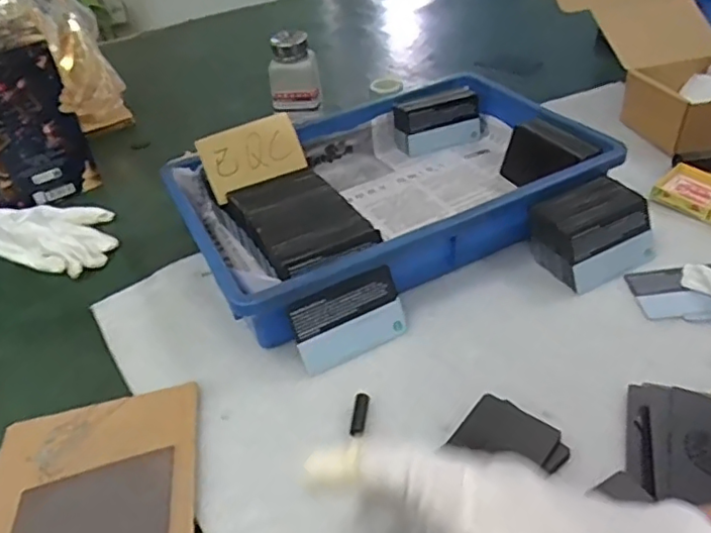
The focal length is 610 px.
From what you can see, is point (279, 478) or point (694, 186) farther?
point (694, 186)

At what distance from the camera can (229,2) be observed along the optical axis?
51.28 inches

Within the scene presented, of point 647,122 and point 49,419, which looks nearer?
point 49,419

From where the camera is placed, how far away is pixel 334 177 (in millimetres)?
668

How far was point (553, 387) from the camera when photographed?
42.2 cm

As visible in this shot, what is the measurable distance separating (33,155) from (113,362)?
0.933ft

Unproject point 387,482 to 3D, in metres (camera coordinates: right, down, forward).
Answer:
(0.012, 0.078, 0.222)

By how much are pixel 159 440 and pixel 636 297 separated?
373 mm

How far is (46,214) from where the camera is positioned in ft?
2.082

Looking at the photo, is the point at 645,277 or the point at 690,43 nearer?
the point at 645,277

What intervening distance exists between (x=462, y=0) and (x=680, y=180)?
71.0 centimetres

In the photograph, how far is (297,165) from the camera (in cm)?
57.8

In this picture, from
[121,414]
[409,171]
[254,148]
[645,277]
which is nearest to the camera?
[121,414]

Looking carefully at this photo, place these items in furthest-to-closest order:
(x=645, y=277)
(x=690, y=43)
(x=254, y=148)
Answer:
(x=690, y=43) > (x=254, y=148) > (x=645, y=277)

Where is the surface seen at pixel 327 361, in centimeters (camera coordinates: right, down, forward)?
(-2.0, 7.0, 45.0)

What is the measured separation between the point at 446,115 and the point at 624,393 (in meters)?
0.346

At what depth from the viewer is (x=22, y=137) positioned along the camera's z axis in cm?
62.3

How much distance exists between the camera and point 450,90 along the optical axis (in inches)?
26.71

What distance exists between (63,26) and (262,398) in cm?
59.6

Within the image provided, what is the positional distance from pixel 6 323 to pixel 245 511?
0.962ft

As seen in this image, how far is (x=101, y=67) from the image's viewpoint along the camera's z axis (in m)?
0.787

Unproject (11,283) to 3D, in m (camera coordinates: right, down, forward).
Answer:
(-0.318, 0.015, 0.567)

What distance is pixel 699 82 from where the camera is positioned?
0.680 m
